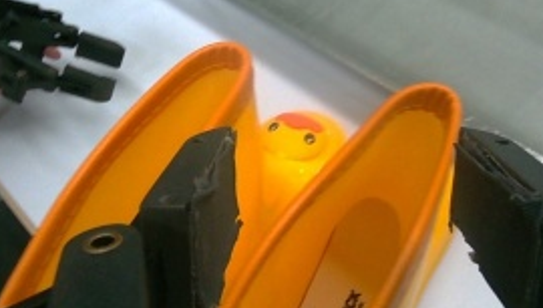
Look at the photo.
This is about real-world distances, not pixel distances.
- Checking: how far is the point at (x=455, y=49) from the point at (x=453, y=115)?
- 0.273 meters.
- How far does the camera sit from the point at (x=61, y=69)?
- 0.460 meters.
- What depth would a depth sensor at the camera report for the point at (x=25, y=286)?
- 0.158 meters.
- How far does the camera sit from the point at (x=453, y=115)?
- 0.159 meters.
